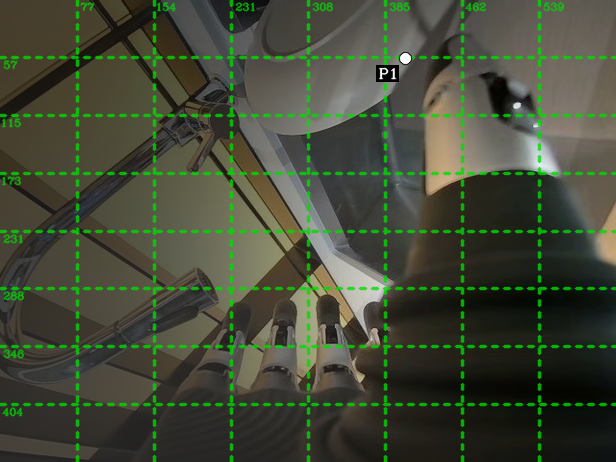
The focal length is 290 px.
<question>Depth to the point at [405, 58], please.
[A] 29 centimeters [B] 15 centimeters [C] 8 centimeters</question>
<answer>B</answer>
